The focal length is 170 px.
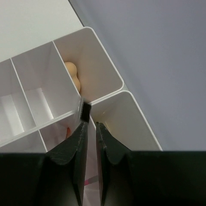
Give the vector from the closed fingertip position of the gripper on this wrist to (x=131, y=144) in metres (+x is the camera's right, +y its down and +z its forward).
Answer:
(0.045, 0.031, 0.061)

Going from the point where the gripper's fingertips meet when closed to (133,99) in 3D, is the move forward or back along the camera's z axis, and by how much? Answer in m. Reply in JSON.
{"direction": "forward", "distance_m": 0.039}

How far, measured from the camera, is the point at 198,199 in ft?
0.096

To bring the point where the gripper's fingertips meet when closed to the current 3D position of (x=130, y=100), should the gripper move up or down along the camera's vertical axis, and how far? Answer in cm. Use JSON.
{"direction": "up", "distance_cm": 2.3}

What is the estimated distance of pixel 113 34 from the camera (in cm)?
40.5

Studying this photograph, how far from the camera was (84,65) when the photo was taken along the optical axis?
0.244 m

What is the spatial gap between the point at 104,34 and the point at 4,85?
0.286m

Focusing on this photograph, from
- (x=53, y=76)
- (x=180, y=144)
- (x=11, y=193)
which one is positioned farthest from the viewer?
(x=180, y=144)

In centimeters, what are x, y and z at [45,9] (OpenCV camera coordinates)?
(-13.5, -22.1, 38.7)

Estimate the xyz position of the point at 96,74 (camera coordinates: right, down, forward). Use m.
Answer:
(-0.009, -0.038, 0.229)

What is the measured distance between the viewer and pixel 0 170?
1.20 inches

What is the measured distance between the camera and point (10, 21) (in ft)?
1.073

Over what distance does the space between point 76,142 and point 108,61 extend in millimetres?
133

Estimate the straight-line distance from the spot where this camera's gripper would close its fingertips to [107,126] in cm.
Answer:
9.2

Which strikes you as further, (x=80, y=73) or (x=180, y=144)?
(x=180, y=144)

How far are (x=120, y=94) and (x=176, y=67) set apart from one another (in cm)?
16.8

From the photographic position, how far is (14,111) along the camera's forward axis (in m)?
0.251

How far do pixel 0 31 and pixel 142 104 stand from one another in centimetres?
32.9

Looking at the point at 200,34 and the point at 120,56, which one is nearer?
the point at 200,34

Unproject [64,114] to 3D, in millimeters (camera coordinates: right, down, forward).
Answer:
(-41, 12, 177)

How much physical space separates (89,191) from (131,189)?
0.696 feet

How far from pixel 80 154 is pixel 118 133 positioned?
14.0 centimetres

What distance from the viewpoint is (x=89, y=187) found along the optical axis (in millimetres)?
230

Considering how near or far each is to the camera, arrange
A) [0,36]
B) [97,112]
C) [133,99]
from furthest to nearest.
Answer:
1. [0,36]
2. [97,112]
3. [133,99]

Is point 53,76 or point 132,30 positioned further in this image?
point 132,30

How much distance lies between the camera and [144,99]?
0.384 metres

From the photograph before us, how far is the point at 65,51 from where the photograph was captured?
233mm
